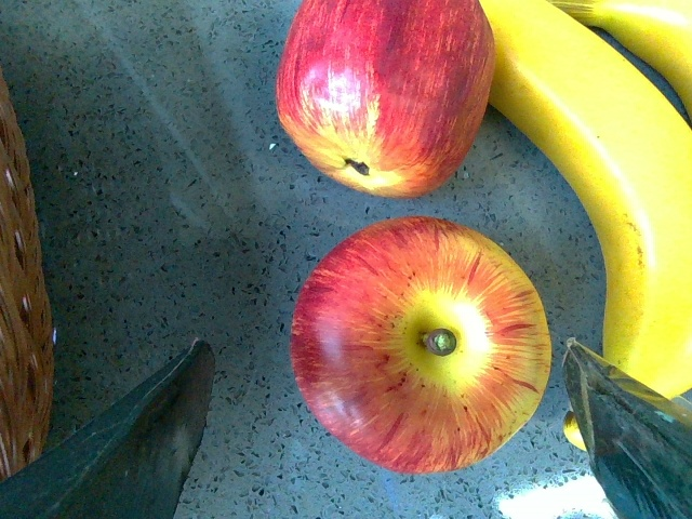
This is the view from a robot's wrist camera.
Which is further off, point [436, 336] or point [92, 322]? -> Point [92, 322].
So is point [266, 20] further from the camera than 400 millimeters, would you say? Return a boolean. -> False
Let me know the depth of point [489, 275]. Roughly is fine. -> 112 millimeters.
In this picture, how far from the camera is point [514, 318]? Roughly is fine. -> 110 millimeters.
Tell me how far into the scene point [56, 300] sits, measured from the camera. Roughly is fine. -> 169 millimeters.
